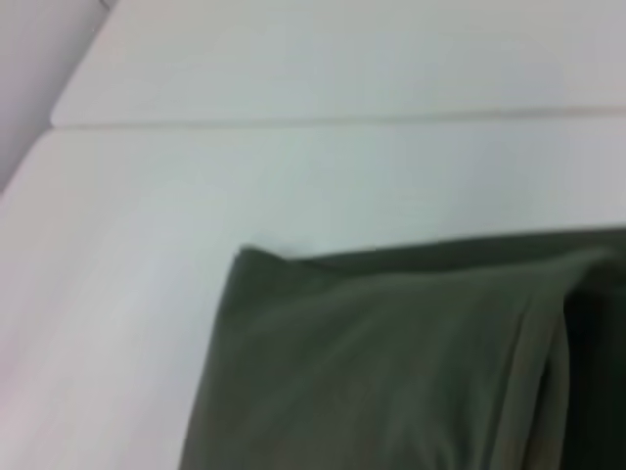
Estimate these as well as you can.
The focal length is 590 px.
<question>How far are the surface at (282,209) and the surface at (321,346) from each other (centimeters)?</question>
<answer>11.7 centimeters</answer>
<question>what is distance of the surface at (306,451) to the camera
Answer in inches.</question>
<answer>12.1 inches</answer>
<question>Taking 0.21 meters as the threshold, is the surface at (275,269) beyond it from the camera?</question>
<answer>yep</answer>
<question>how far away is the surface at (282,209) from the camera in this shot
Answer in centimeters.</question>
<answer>41.3 centimeters</answer>
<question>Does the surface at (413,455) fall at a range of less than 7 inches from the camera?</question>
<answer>nope</answer>
